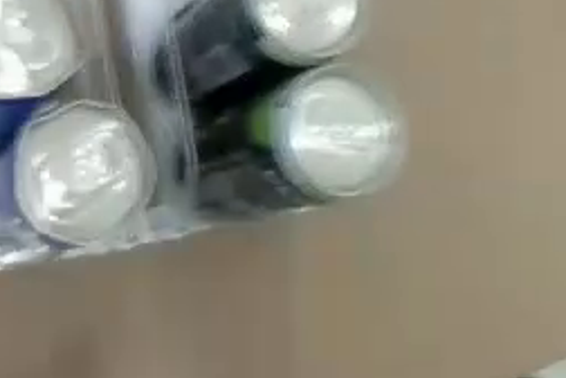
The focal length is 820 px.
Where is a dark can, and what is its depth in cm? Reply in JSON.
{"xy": [320, 142], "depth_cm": 32.5}
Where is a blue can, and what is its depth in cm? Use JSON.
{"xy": [10, 43], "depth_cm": 27.0}
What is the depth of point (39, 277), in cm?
40.5
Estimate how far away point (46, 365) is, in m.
0.40
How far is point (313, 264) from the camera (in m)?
0.48
